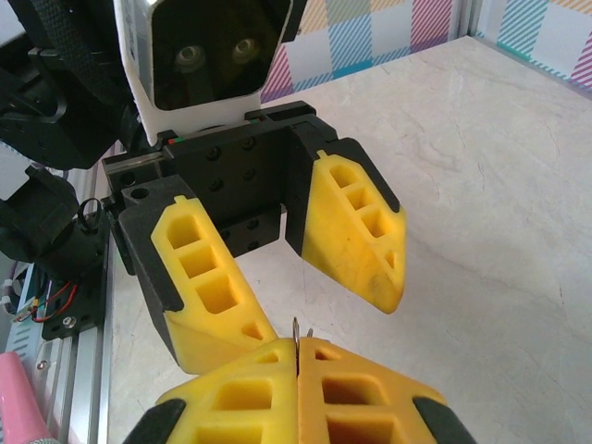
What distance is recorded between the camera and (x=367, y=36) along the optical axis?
711mm

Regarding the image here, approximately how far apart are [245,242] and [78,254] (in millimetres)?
351

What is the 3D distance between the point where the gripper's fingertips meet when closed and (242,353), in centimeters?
1.9

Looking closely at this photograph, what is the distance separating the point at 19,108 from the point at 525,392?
0.416 metres

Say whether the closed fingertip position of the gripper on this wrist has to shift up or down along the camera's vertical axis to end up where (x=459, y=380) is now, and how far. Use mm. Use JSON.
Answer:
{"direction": "down", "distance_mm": 101}

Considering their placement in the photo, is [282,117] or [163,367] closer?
[282,117]

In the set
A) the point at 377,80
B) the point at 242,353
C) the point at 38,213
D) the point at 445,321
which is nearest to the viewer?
the point at 242,353

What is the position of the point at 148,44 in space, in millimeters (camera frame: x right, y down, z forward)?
(-38, -48, 96)

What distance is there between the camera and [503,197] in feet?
1.415

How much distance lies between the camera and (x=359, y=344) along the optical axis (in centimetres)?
34.8

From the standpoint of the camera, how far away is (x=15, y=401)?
341 mm

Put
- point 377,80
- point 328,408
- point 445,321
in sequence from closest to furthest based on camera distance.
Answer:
point 328,408 < point 445,321 < point 377,80

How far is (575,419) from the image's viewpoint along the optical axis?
27.9cm

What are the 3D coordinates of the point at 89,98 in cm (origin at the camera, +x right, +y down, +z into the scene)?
(-11.9, -7.3, 21.2)

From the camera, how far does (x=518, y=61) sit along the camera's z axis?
24.73 inches

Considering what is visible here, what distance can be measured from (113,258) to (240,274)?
43.3 cm

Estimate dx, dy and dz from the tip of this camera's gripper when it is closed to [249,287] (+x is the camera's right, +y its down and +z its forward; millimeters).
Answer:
(-15, -15, 20)

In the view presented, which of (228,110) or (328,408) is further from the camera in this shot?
(228,110)

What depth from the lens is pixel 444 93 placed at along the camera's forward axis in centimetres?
59.3

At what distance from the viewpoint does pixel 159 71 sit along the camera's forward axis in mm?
106

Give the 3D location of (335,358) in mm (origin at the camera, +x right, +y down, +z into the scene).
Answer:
(10, 29, 79)

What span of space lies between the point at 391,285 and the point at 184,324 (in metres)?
0.071

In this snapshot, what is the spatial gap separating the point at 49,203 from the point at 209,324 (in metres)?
0.368

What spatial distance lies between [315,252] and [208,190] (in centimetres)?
5.6

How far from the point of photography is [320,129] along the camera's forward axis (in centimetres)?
15.9

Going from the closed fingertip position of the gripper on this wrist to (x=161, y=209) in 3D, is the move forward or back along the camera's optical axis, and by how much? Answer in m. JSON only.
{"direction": "forward", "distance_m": 0.027}

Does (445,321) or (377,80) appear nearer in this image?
(445,321)
